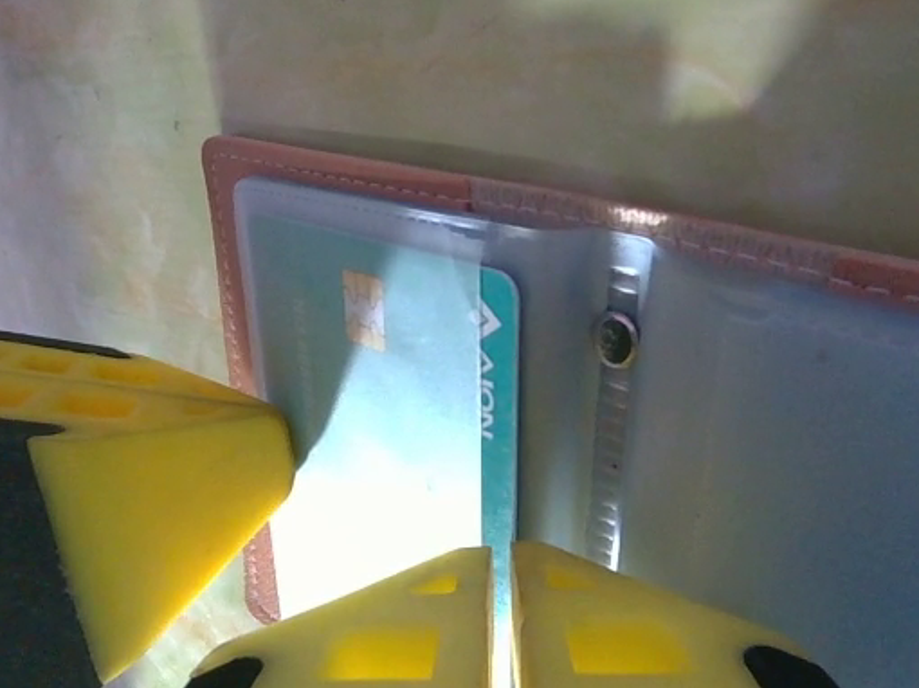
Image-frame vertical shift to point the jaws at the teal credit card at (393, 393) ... up
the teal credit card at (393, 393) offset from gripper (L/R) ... left by 0.6 inches
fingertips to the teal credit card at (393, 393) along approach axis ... 0.9 inches
